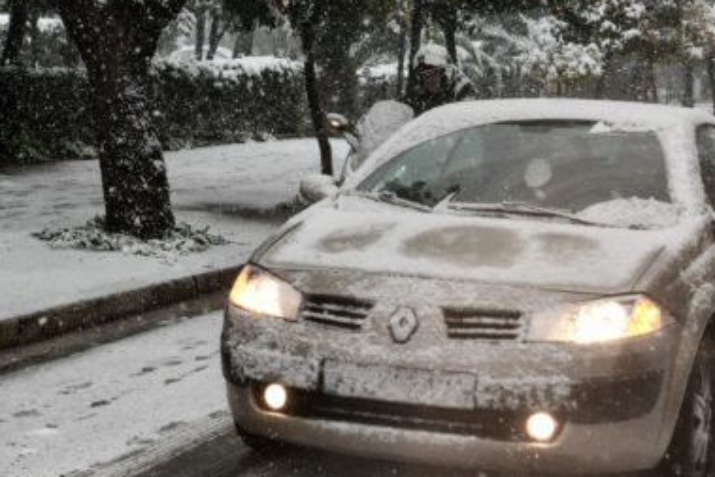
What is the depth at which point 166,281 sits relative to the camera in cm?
833

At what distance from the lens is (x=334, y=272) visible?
14.1ft

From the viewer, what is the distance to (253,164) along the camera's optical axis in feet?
59.2

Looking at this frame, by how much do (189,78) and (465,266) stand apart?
57.3ft

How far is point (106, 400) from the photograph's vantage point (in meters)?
5.82

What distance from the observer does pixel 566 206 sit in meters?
4.94

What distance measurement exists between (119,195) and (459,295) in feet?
19.7

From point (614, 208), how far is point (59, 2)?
5827mm

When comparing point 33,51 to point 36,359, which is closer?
point 36,359

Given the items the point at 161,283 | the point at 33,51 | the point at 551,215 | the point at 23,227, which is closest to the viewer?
the point at 551,215

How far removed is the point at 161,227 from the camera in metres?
9.76

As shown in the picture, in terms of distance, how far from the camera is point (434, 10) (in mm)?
15113

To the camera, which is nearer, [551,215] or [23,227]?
[551,215]

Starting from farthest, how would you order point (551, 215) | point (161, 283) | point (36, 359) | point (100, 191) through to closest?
point (100, 191)
point (161, 283)
point (36, 359)
point (551, 215)

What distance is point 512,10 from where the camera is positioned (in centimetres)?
1569

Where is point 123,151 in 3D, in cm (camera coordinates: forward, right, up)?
(950, -184, 68)

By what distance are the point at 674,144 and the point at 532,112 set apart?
670mm

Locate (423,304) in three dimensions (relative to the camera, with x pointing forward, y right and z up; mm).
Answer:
(4096, 219, -218)

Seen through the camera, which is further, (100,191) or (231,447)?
(100,191)

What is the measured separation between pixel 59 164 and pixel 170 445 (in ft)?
39.0

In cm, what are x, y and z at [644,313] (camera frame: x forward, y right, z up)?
(414, 96, -25)

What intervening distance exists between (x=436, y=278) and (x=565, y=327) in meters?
0.46

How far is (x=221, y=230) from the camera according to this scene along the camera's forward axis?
10.9m
